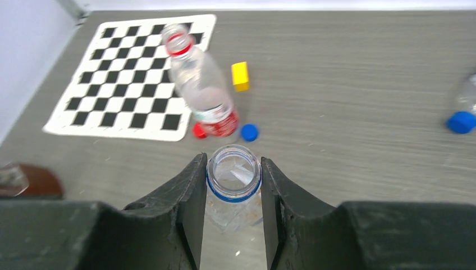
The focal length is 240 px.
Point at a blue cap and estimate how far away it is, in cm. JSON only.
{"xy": [461, 121], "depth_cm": 34.2}
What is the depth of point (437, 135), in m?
0.371
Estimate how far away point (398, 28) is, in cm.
47.0
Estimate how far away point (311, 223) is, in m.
0.044
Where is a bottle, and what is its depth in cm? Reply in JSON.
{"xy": [197, 78], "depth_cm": 27.9}
